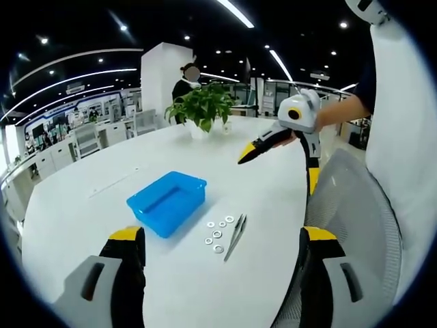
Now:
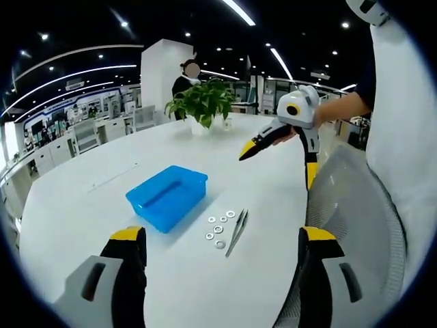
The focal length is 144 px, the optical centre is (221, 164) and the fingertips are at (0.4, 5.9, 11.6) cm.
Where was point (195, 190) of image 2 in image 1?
[195, 195]
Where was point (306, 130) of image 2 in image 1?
[308, 135]
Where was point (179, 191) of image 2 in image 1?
[179, 197]
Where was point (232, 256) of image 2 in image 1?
[230, 260]
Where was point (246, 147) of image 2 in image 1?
[245, 150]
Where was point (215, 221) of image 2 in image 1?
[214, 226]
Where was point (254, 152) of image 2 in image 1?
[253, 156]
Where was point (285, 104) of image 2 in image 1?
[286, 108]
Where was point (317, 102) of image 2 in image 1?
[318, 106]
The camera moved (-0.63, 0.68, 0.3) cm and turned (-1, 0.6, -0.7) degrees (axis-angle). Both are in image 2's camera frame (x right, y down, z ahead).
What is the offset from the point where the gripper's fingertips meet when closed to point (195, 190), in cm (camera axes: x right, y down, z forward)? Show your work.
Match in image 1: (195, 195)
Lens distortion: small
With the camera's turn undone = (195, 195) rotated by (1, -0.6, 0.7) degrees = (193, 192)
Parallax in x = 193 − 195 = -2 px, too small to triangulate
Depth ≈ 30.7 cm
Right of the camera = (x − centre x) × depth ÷ focal length = (195 − 221) × 30.7 ÷ 144 = -5.5 cm
Down from the camera = (y − centre y) × depth ÷ focal length = (190 − 164) × 30.7 ÷ 144 = 5.5 cm
Offset = (right, down, depth) − fingertips = (-5.5, 5.5, 30.7) − (0.4, 5.9, 11.6) = (-5.9, -0.4, 19.1) cm
Is that point where the fingertips would close? no
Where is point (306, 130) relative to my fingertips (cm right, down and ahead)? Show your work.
Match in image 1: (308, 135)
Lens distortion: too large to triangulate
Depth ≈ 24.7 cm
Right of the camera ≈ 17.1 cm
Down from the camera ≈ -6.7 cm
Offset = (right, down, depth) − fingertips = (17.1, -6.7, 24.7) − (0.4, 5.9, 11.6) = (16.7, -12.6, 13.1) cm
Is that point where the fingertips would close? no
